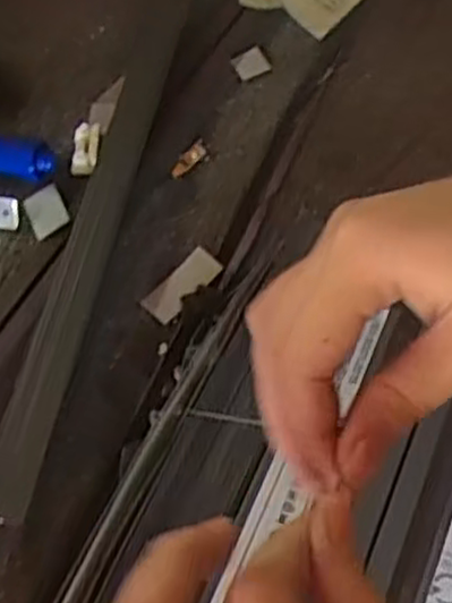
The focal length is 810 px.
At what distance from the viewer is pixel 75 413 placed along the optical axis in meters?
0.348

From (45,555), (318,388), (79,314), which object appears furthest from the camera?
(79,314)

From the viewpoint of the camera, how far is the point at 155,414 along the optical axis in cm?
35.1

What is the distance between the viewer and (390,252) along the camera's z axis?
0.754 feet

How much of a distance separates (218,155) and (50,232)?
0.282 feet

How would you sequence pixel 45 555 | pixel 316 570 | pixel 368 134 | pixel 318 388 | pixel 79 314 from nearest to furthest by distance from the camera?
pixel 316 570
pixel 318 388
pixel 45 555
pixel 79 314
pixel 368 134

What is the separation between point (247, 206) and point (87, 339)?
3.67 inches

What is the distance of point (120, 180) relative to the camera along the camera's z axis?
1.261 ft

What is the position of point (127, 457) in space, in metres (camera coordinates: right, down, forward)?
(-0.039, 0.061, 0.343)

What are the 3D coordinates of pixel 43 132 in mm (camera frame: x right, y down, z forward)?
(-90, -84, 403)

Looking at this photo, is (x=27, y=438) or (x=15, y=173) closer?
(x=27, y=438)

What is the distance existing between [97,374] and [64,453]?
3.4 centimetres

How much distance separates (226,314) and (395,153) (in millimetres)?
128

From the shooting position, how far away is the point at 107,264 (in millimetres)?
368

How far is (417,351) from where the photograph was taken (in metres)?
0.242

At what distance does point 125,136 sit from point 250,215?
0.249 ft

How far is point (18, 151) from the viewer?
0.382 m

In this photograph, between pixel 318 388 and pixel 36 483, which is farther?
pixel 36 483

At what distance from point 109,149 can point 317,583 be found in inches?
9.60

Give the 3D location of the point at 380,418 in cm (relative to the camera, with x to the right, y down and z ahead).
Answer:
(4.5, 3.4, 24.2)

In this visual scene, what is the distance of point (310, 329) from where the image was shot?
0.241 m

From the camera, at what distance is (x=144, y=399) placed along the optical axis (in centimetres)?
35.1
